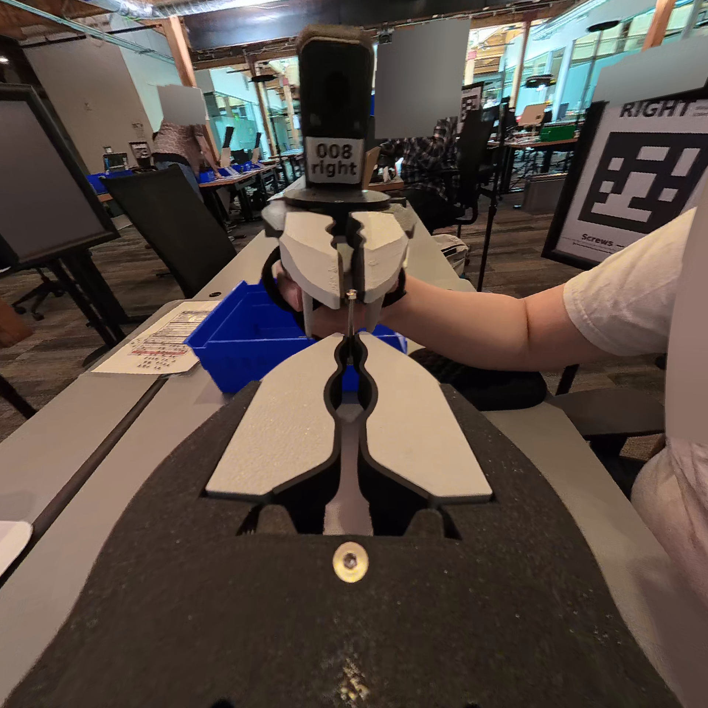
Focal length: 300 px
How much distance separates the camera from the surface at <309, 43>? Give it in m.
Its depth is about 0.16 metres.
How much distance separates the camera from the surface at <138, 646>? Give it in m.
Its depth is about 0.04 metres.
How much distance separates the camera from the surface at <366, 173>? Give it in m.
Its depth is about 1.50 metres.
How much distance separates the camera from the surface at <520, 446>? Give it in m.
Its depth is about 0.34 metres.
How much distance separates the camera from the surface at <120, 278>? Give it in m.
Its depth is about 3.29 metres.
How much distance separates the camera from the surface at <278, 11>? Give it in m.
Its depth is about 4.38 metres.
